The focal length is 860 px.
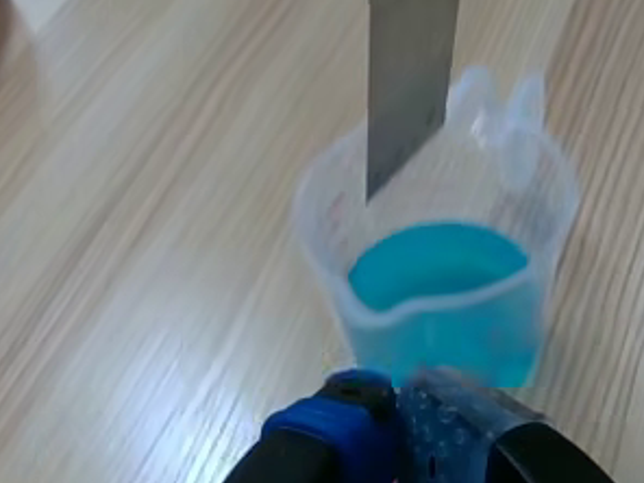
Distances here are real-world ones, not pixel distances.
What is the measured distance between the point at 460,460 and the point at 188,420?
0.258 metres

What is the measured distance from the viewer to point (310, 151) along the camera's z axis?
447 mm

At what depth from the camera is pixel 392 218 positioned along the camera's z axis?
0.347 meters

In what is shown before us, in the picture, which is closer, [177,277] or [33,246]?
[177,277]

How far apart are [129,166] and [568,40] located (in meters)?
0.242

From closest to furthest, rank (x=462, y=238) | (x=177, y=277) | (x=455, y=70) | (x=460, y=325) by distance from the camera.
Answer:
(x=460, y=325), (x=462, y=238), (x=177, y=277), (x=455, y=70)

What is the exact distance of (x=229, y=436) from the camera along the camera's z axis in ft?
1.108

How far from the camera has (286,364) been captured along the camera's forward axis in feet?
1.173

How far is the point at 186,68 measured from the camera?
1.683 feet

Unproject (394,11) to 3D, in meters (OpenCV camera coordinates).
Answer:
(0.018, -0.057, 0.226)

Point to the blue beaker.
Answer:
(444, 277)

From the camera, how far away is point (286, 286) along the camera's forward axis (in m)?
0.388

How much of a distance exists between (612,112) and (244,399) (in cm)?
23.0

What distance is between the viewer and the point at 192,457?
1.094ft

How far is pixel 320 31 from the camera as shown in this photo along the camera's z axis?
514mm

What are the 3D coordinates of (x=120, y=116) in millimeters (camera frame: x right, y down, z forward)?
(-112, -68, 493)

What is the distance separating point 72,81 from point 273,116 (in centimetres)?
13.5

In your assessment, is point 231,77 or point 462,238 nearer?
point 462,238
